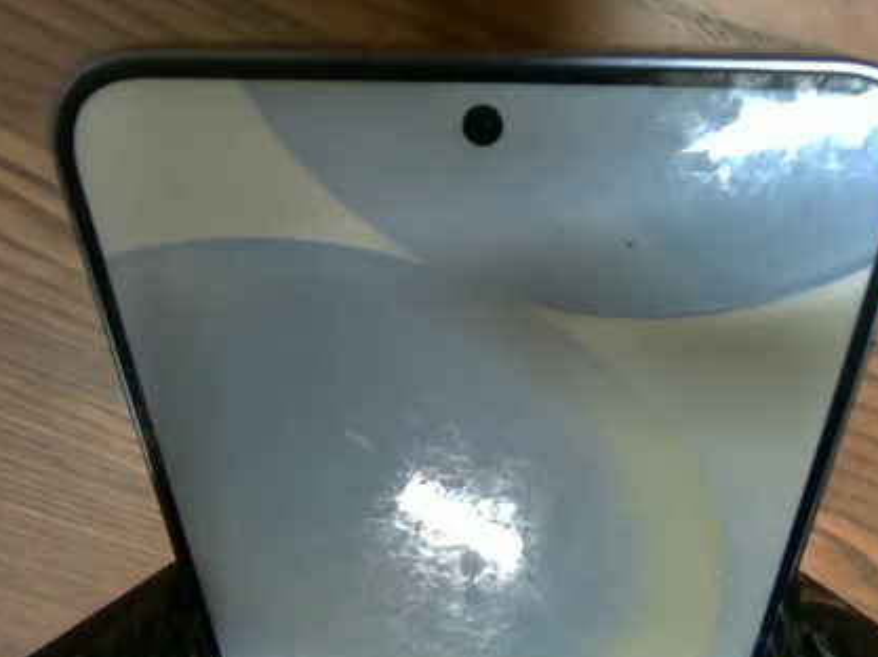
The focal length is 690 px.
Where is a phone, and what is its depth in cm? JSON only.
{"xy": [493, 283], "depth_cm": 6.4}
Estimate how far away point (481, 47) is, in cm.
11.3
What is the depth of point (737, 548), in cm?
7.9
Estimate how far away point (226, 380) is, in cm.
7.1
